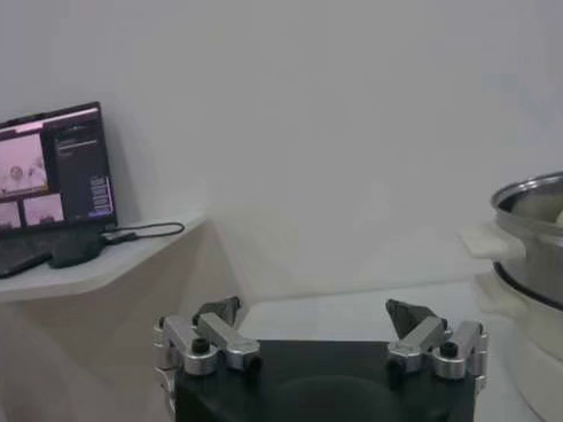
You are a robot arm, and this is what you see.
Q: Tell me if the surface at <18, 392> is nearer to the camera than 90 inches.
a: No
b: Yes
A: b
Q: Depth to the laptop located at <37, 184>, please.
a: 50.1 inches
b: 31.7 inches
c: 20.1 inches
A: b
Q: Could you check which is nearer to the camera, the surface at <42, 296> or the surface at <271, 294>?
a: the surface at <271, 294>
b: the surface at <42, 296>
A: b
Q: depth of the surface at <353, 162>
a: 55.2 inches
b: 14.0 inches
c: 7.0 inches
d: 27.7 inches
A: d
